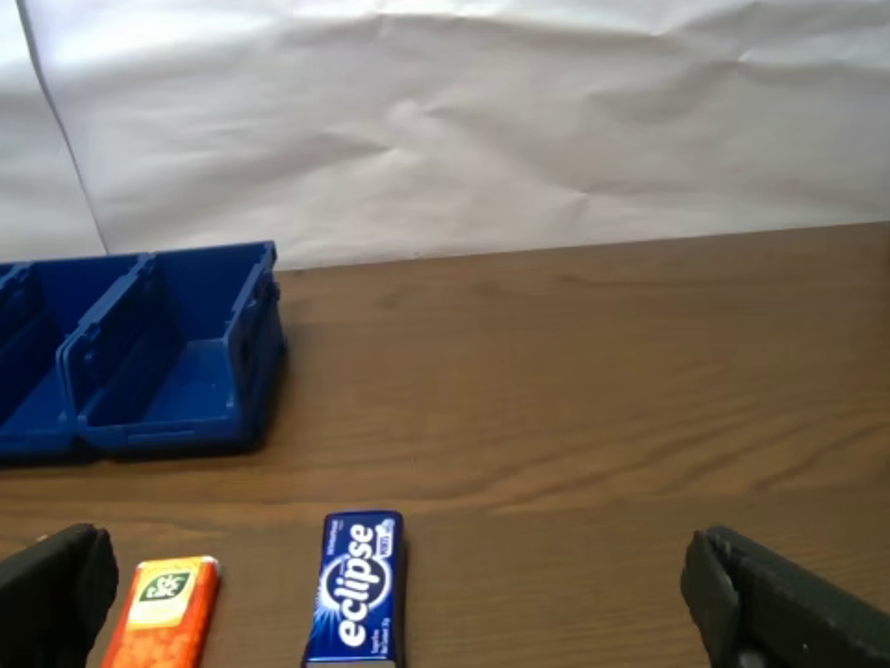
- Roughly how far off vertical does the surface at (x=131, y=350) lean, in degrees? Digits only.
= 4
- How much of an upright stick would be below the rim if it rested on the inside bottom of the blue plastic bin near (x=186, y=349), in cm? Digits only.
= 7.8
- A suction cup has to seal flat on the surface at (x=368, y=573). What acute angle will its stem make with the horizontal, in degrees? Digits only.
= 87
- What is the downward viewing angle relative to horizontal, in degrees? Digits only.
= 30
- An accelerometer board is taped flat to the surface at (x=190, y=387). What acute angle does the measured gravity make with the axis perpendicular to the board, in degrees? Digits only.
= 1
